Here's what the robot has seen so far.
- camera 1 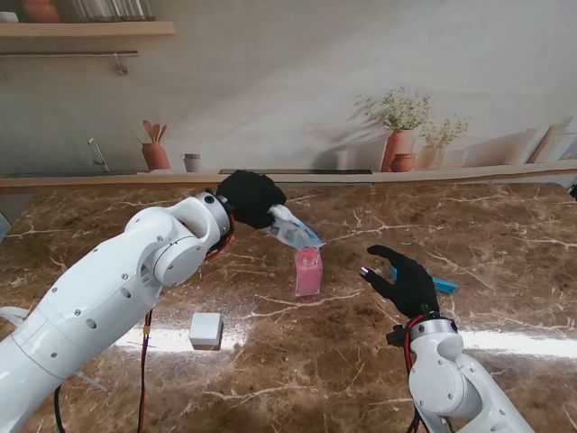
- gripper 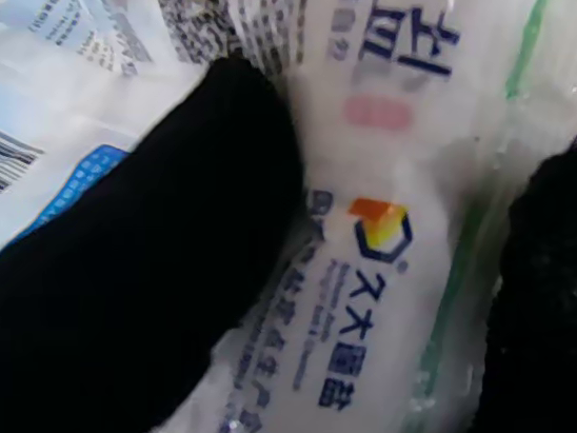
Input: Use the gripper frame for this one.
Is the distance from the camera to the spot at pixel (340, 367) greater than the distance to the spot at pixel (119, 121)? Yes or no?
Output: No.
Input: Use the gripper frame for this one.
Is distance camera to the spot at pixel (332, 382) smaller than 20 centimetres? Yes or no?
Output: Yes.
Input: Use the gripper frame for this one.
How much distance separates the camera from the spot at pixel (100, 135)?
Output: Roughly 12.8 centimetres from the viewpoint.
